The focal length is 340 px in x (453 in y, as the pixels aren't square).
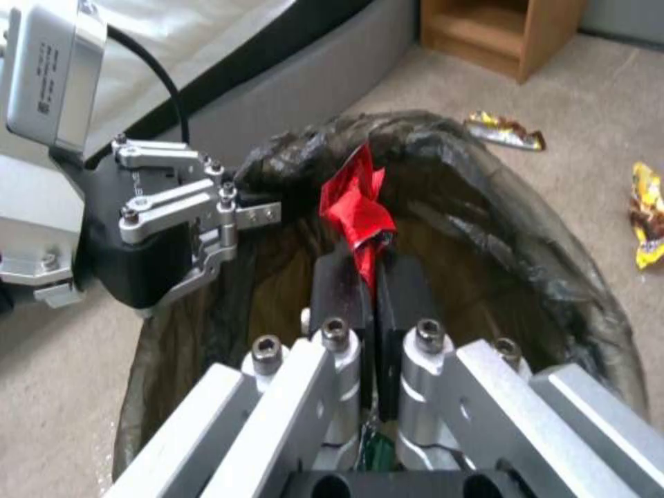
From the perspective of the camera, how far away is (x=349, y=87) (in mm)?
1073

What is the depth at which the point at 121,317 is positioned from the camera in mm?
740

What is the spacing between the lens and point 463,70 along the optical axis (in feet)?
3.611

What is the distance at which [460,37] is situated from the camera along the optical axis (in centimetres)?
111.6

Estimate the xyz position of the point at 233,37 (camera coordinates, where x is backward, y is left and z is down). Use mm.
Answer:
(-813, 243, -386)

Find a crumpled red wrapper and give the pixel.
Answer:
(360, 207)

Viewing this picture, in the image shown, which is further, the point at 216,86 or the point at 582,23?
the point at 582,23

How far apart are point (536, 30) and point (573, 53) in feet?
0.654

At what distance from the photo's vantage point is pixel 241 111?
0.901 m

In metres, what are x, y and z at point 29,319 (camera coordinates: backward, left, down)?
(-0.787, 0.717, 0.125)

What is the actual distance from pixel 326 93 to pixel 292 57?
0.134 metres

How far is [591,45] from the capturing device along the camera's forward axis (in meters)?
1.038

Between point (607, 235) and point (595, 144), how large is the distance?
240mm

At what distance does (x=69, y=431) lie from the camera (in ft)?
2.022

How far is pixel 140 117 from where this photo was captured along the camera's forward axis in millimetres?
787

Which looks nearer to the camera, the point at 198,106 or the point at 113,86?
the point at 113,86

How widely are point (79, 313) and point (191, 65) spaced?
1.653 ft

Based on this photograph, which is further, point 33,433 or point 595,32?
point 595,32
